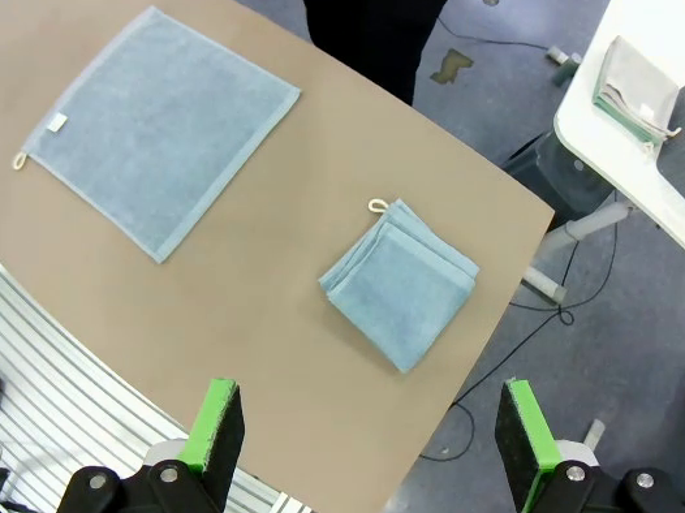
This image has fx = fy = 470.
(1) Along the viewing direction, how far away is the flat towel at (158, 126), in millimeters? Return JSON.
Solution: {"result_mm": 688}
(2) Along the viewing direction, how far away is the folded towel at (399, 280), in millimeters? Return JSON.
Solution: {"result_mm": 659}
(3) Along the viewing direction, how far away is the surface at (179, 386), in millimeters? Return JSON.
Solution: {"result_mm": 620}
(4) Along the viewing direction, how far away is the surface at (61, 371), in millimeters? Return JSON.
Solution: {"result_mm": 730}
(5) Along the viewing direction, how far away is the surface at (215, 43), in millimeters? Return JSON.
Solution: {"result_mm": 727}
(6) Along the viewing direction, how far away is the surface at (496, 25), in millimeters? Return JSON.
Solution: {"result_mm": 1857}
